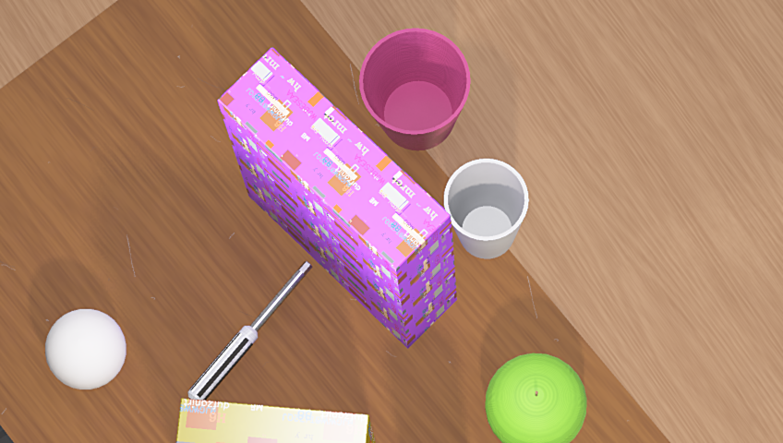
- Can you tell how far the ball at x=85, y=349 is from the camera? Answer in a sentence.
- The camera is 2.39 meters from the ball at x=85, y=349.
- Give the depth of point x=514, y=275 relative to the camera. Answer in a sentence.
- It's roughly 2.46 meters from the lens.
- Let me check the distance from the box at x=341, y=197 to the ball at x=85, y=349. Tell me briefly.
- Straight line: 0.31 meters.
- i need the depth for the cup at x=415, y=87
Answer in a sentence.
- It's 2.50 meters away.
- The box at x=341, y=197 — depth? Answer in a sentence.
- The depth is 2.19 meters.
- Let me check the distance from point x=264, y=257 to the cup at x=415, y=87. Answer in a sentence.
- That's roughly 0.19 meters.
